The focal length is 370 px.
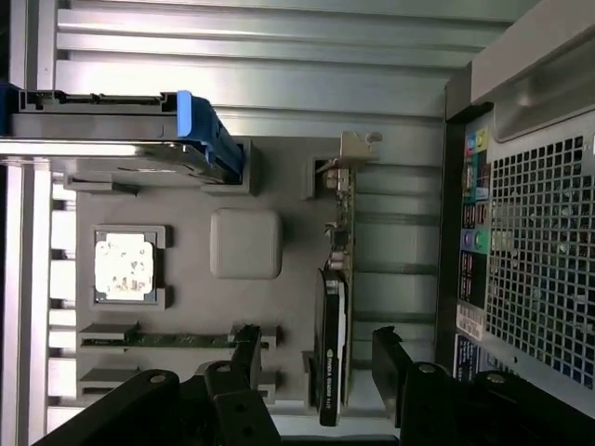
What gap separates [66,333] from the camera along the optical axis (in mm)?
296

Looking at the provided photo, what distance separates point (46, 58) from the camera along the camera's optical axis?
290 millimetres

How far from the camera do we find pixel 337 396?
0.217m

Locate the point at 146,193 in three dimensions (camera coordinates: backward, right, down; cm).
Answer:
(-28.6, -11.8, -2.7)

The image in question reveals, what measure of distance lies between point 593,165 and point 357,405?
236 mm

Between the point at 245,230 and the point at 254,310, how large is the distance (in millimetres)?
157

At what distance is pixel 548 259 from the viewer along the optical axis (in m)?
0.183

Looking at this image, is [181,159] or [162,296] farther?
[162,296]

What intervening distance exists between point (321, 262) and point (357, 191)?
0.064 metres

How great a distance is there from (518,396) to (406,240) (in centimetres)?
21.1

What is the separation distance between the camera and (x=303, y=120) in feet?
0.959

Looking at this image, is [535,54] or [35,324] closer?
[535,54]

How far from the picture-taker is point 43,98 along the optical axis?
5.39 inches

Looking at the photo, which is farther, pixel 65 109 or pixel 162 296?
pixel 162 296

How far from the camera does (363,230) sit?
0.968ft

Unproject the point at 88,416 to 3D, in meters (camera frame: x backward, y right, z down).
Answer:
(-0.079, -0.045, 0.041)

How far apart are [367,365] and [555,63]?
0.238 metres

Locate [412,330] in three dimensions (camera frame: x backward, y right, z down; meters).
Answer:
(-0.295, 0.094, 0.083)

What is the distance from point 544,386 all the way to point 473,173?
0.468 feet

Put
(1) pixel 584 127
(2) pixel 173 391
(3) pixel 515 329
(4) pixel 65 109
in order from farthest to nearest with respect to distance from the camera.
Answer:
1. (3) pixel 515 329
2. (1) pixel 584 127
3. (4) pixel 65 109
4. (2) pixel 173 391

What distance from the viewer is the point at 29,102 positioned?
0.137 m

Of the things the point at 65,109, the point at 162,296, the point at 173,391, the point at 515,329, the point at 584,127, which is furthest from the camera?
the point at 162,296

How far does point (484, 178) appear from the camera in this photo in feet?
0.805
